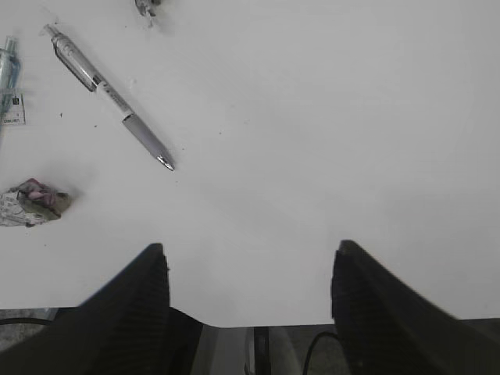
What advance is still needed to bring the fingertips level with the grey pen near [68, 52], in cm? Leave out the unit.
22.0

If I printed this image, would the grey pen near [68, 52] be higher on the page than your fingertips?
yes

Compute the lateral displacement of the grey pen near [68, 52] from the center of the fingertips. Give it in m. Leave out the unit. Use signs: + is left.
+0.137

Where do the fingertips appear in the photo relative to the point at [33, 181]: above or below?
below

